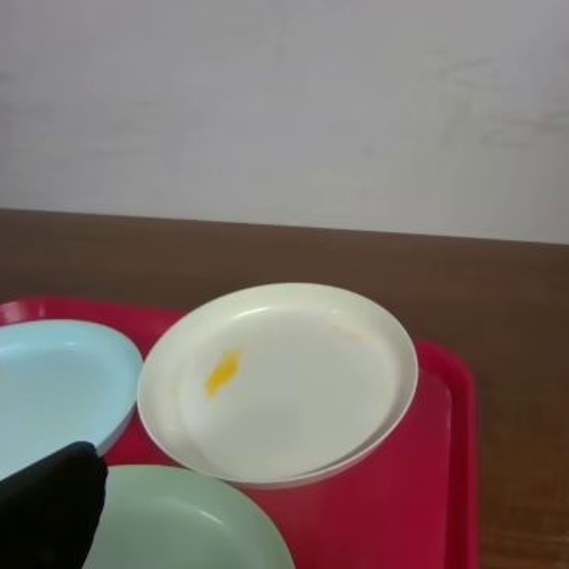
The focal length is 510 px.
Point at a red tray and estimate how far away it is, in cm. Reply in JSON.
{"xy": [386, 516], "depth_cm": 28.1}
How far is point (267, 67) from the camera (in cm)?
56.7
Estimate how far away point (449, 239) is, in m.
0.628
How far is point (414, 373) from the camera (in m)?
0.355
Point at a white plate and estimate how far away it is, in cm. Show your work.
Location: (277, 381)
Endpoints: (139, 385), (414, 385)
Size in the image = 414 − 139 = 275 px
Actual size ≈ 18.4 cm
Depth = focal length × actual size ÷ size in the image = 510 × 18.4 ÷ 275 = 34.1 cm
